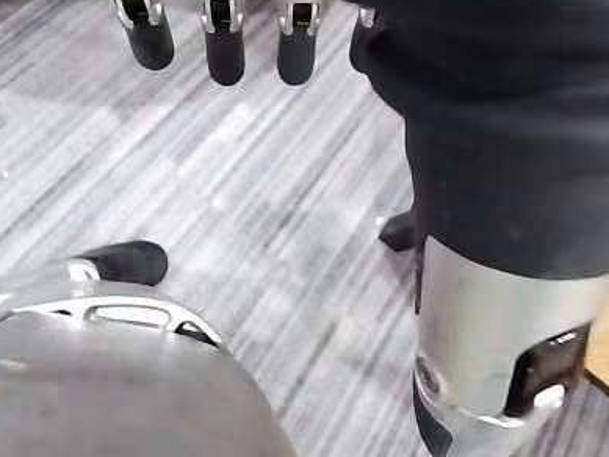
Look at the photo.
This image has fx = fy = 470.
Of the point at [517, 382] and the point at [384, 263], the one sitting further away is the point at [384, 263].
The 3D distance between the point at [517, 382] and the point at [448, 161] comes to 0.048 meters.
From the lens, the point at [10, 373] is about 0.182 meters away.
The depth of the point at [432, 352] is 0.098 meters.
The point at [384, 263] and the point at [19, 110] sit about 0.543 meters from each other.
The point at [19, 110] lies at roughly 0.584 meters from the camera.
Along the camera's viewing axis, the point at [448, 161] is 0.069 meters out.
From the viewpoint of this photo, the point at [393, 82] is 0.069 meters away.
